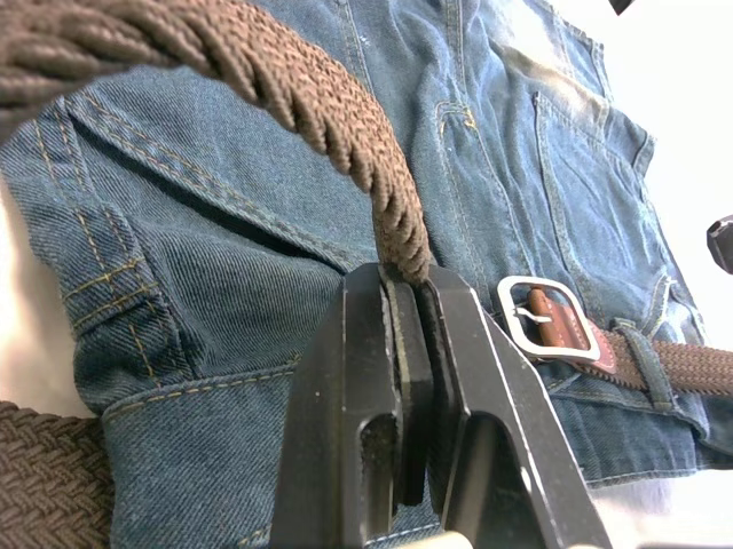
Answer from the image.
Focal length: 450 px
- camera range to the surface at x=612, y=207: 34.3 centimeters.
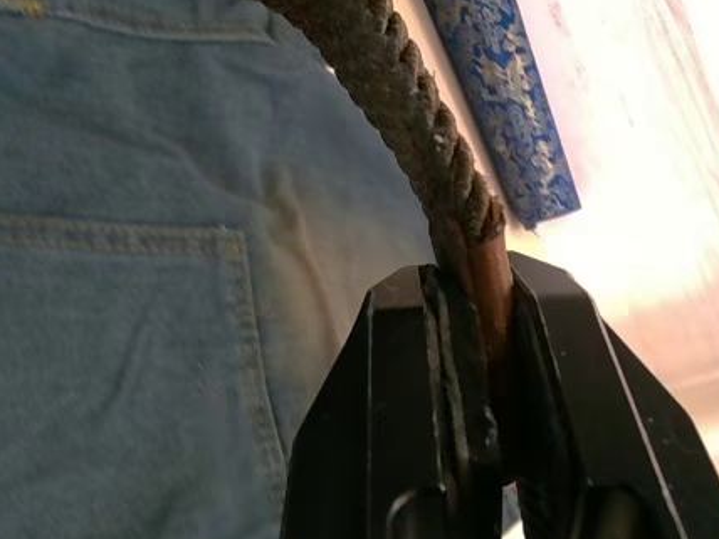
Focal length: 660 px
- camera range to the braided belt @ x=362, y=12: 8.3 centimeters.
